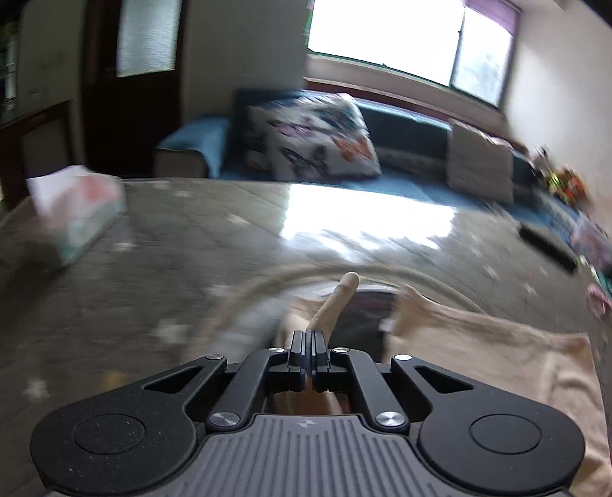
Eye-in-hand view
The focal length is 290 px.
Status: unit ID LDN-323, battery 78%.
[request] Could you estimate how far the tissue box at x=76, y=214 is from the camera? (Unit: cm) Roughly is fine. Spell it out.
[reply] Twenty-three centimetres
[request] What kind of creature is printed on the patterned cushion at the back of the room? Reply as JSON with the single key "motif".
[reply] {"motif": "butterfly"}
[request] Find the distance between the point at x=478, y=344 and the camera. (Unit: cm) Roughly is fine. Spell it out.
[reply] Twenty-three centimetres
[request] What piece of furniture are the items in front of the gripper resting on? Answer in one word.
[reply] Table
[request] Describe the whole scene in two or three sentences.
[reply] A black and grey gripper reaches over a dark, shiny table where beige cloth is spread out. A box with a white tissue sticking out sits on the left, and a dark elongated object lies on the right. Behind the table are a blue sofa with cushions, a bright window and a dark wooden door.
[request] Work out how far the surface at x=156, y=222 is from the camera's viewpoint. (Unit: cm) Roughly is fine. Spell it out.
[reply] Thirty-one centimetres
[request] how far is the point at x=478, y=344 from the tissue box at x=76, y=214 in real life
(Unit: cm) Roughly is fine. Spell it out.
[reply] Forty-three centimetres
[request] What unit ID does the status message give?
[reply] The unit ID is LDN-323.
